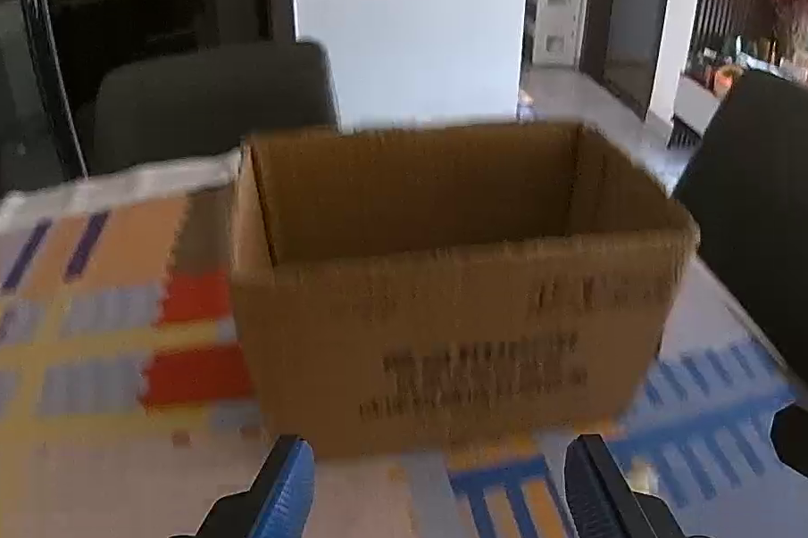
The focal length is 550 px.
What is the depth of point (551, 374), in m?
0.299
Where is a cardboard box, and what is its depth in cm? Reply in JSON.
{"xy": [447, 285], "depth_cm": 23.9}
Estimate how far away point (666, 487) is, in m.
0.311
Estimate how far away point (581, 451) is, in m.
0.105
